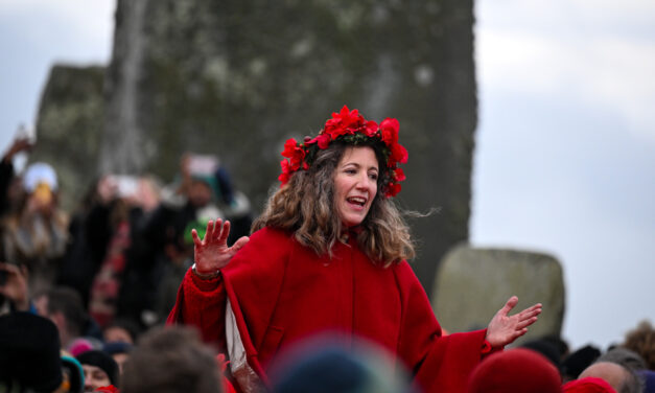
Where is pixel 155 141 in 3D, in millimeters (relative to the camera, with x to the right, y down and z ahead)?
(-1498, -477, 17578)

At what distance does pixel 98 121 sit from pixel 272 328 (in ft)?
49.9

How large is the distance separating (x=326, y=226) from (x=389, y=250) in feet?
0.98

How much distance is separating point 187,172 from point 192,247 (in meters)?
0.89

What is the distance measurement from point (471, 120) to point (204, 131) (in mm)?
2313

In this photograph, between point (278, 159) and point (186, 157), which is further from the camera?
point (278, 159)

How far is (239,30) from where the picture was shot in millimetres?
17547

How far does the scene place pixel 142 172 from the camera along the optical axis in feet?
57.4

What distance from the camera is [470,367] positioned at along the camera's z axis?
25.8 feet

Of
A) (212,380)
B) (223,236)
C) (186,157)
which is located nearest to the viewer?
(212,380)

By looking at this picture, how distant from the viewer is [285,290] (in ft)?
25.9

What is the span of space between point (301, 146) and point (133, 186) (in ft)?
22.9

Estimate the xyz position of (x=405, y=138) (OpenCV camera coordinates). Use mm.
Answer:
(666, -493, 17203)

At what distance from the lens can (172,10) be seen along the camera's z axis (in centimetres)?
1769

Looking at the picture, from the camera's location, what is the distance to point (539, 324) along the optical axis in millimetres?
13586

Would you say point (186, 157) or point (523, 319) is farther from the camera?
point (186, 157)

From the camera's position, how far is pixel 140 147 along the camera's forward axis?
17.6 m

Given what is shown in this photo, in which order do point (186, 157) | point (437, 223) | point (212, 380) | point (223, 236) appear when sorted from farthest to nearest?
point (437, 223)
point (186, 157)
point (223, 236)
point (212, 380)

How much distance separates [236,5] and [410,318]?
31.3 ft

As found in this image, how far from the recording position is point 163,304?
13000 millimetres

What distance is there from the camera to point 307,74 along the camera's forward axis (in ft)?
57.0

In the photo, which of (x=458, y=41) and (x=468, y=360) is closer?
(x=468, y=360)

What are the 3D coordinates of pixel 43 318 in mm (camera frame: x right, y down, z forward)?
(-972, 417, 6922)
